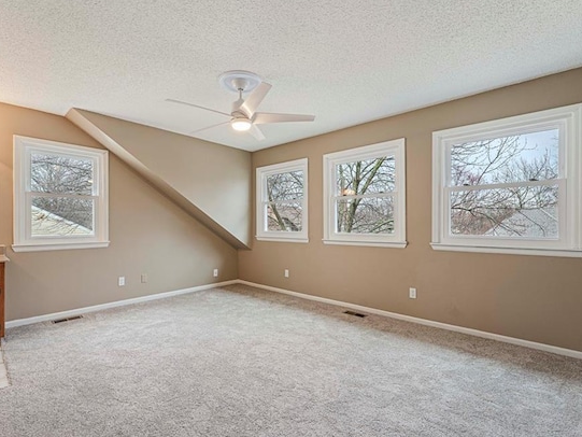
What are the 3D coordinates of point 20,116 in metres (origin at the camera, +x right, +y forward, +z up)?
(-3.24, 3.69, 1.22)

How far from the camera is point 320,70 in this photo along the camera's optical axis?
2.91m

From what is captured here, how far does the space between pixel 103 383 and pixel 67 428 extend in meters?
0.54

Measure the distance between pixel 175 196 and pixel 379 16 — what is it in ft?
12.9

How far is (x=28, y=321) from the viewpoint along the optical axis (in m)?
3.69

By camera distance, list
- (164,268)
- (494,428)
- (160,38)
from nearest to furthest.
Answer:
(494,428)
(160,38)
(164,268)

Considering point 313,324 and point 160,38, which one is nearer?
point 160,38

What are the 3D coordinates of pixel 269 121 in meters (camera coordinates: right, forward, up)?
(-0.22, 3.21, 0.98)

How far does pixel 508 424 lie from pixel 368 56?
2801 mm

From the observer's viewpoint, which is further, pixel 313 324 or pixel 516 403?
pixel 313 324

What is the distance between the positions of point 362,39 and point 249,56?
0.90 m

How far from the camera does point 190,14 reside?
2083 mm

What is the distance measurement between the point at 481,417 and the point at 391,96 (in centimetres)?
302

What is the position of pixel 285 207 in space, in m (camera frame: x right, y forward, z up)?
(-0.11, 5.67, 0.20)

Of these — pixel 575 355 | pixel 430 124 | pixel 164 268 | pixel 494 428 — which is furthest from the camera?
pixel 164 268

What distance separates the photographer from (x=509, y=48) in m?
2.63

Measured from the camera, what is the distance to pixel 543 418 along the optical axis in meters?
2.10

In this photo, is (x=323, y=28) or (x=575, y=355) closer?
(x=323, y=28)

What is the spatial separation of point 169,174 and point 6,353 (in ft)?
9.13

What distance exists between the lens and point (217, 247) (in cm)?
595

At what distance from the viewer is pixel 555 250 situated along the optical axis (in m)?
3.08

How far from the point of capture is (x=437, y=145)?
3.84 metres

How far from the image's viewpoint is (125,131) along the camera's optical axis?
421cm
